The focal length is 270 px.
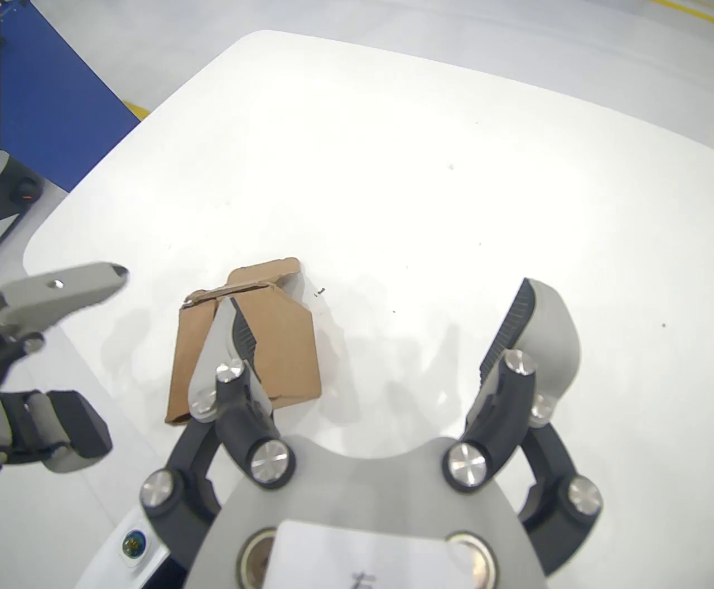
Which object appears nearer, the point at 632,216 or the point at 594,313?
the point at 594,313

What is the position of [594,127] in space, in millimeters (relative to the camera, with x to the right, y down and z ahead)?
(274, -187, 311)

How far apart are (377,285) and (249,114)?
0.35 metres

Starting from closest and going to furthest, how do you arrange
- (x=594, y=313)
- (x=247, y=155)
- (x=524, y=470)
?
(x=524, y=470)
(x=594, y=313)
(x=247, y=155)

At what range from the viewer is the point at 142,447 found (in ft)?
0.77

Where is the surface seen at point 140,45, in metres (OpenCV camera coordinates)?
(-2.047, -2.140, 2.164)

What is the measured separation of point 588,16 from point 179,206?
2421mm

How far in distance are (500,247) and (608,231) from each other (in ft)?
0.35

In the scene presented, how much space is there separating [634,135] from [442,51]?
1.63 m

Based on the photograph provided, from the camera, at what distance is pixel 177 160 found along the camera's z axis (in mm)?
383

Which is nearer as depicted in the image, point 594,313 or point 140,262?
point 594,313

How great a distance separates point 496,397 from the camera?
7.1cm

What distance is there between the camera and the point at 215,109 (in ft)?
1.38

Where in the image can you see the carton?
[290,357]

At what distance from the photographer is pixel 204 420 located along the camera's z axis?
0.252 feet

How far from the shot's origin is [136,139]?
1.387 ft

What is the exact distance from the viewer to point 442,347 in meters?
0.24

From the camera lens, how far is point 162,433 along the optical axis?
0.24 metres
